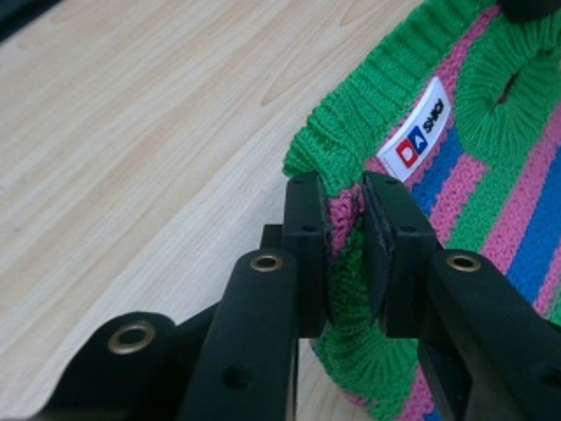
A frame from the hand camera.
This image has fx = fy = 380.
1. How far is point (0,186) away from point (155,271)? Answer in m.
0.101
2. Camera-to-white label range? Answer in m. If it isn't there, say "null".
0.118
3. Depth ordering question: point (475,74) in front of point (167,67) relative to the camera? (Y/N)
Y
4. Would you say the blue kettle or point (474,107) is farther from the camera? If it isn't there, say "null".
null
